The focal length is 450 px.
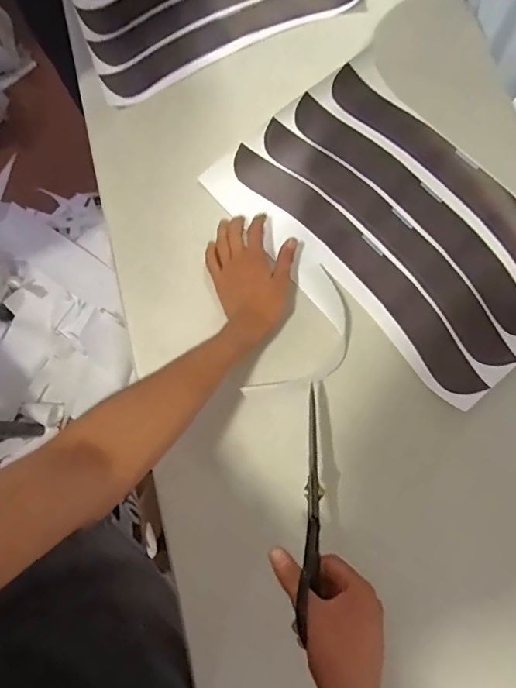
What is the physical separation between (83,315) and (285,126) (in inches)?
37.62

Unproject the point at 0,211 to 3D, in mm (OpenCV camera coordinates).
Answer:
(-852, -442, 1442)

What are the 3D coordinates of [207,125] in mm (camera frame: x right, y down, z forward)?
(-85, -366, 721)

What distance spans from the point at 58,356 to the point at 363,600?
1157 mm

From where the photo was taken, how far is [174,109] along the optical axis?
672mm

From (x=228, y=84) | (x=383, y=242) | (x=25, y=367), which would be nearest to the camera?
(x=383, y=242)

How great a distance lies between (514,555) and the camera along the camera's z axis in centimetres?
59.9

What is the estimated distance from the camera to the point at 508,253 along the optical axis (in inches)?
23.09

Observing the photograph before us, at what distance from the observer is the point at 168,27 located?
643 millimetres

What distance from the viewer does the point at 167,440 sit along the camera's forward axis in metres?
0.398

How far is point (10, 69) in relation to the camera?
1.489 m

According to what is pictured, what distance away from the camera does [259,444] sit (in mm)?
571

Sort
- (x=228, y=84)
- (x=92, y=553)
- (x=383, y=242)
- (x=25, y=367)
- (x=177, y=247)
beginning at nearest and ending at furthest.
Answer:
(x=92, y=553)
(x=383, y=242)
(x=228, y=84)
(x=177, y=247)
(x=25, y=367)

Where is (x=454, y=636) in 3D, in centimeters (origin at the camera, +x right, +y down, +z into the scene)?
(24.1, 35.6, 60.0)

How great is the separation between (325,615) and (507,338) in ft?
1.259

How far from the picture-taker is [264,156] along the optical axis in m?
0.608

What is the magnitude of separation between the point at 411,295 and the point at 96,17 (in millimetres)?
618

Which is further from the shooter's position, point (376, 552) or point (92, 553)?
point (376, 552)

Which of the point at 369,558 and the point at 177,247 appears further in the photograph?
the point at 177,247

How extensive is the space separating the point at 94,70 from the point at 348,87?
1.168ft

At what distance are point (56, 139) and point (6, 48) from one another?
1.294 ft

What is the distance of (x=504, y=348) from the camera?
56.6 centimetres
